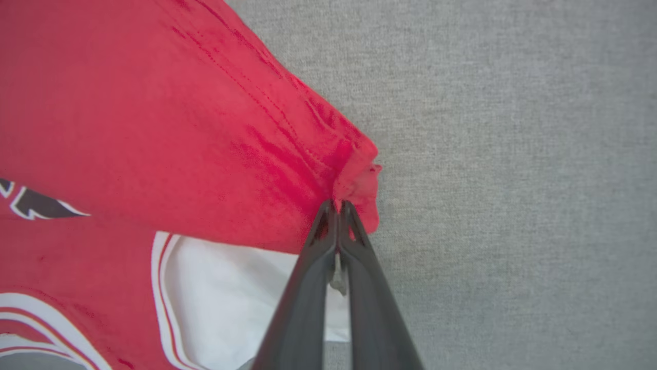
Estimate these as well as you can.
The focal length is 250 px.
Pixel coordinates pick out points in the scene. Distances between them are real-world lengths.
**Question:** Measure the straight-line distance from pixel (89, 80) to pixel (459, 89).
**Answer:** ~19.4 cm.

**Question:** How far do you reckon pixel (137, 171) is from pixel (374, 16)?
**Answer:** ~14.6 cm.

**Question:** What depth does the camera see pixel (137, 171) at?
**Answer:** ~13.1 cm.

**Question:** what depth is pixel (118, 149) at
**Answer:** ~13.1 cm.

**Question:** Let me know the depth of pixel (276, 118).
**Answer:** ~12.5 cm.

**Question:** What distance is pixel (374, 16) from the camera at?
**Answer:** ~12.3 cm.

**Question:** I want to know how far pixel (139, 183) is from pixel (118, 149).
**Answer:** ~2.2 cm.

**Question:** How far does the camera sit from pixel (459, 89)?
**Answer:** ~12.5 cm.

